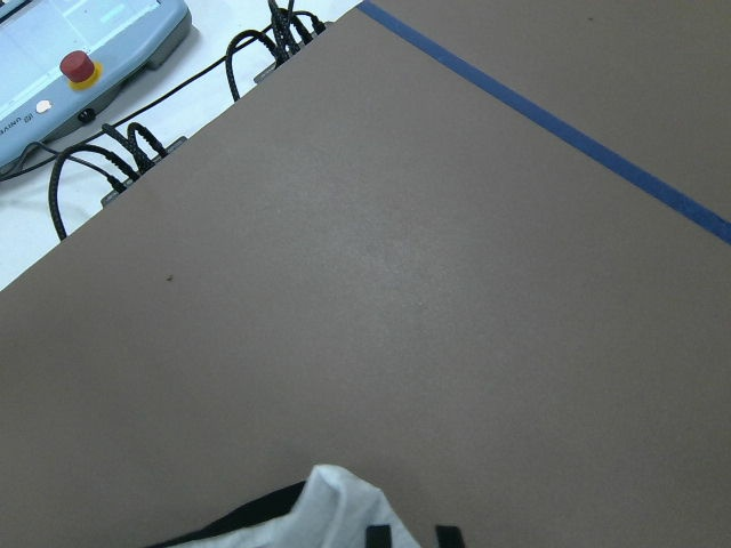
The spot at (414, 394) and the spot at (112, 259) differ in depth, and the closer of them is the spot at (414, 394).
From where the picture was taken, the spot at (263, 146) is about 0.335 meters away.
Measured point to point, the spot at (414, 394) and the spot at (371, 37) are 0.246 meters apart.
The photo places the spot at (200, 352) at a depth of 0.279 meters.
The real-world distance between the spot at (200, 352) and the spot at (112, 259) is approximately 0.092 meters.
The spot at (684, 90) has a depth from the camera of 0.289 meters.
